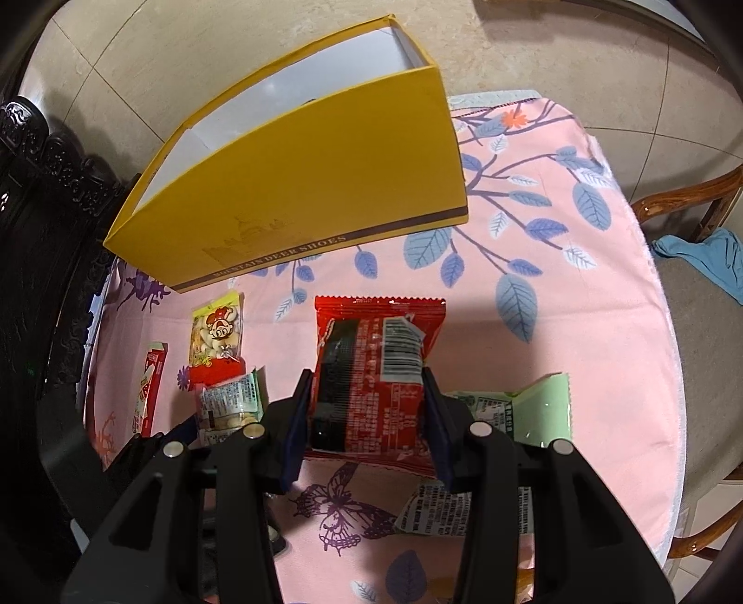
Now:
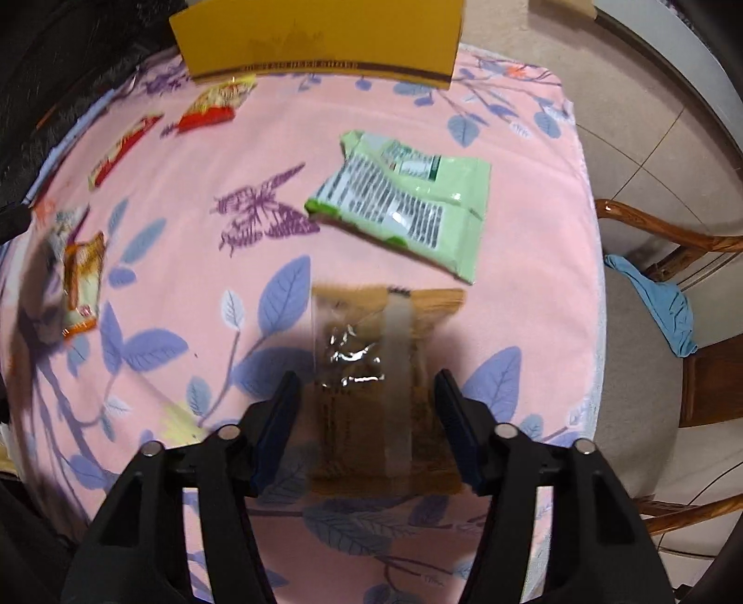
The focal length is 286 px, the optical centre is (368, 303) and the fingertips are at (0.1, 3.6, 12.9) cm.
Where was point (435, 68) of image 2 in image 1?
[446, 206]
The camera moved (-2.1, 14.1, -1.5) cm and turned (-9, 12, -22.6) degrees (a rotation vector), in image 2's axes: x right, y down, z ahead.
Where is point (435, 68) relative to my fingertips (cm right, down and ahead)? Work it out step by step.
Same point in image 1: (446, 206)
Lens distortion: too large to triangulate
Depth: about 19.1 cm
Right of the camera: about 6.2 cm
Down from the camera: about -21.7 cm
From the fingertips = (right, down, depth) - fingertips = (6.2, -21.7, 19.1) - (0.1, 3.6, 12.9) = (6.1, -25.3, 6.2) cm
Between the fingers? no
